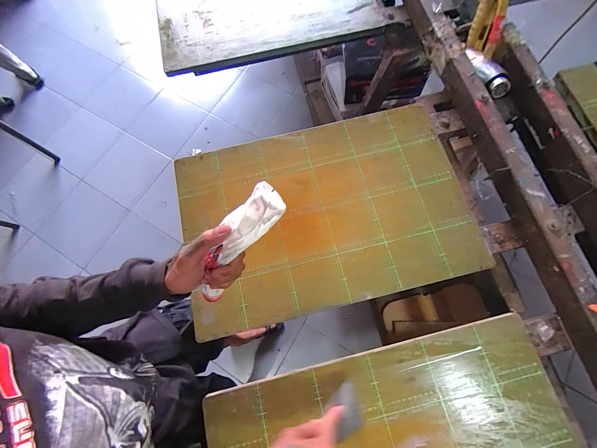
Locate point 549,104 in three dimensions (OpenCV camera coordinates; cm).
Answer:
(52.1, -24.9, 54.0)

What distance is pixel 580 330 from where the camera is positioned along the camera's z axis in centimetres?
45.4

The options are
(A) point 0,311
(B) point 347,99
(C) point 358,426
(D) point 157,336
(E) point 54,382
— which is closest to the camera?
(E) point 54,382

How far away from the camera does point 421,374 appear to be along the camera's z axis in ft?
1.51

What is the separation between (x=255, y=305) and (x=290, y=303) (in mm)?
68

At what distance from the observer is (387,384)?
1.503ft

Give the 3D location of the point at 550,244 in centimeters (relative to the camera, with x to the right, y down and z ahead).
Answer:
(45.4, 3.8, 46.8)

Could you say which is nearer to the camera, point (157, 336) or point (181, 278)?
point (181, 278)

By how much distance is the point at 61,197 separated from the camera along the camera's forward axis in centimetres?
153.4

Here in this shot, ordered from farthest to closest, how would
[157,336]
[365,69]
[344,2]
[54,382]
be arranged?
[365,69], [344,2], [157,336], [54,382]

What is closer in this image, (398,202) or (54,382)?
(54,382)

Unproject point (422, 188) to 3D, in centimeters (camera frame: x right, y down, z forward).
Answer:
(26.4, -7.6, 55.4)

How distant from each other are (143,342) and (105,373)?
0.610 feet

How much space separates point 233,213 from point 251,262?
0.23 m

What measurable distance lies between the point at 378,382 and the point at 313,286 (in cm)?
19.9

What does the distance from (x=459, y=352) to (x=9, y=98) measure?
2.40m

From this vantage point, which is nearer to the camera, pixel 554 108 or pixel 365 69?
pixel 554 108

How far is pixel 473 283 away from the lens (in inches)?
39.66

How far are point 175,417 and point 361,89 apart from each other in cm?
118.4

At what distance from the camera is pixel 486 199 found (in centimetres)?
67.9

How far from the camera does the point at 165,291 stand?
13.52 inches

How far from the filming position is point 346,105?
115.6 centimetres

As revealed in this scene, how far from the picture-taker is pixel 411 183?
1.827 feet
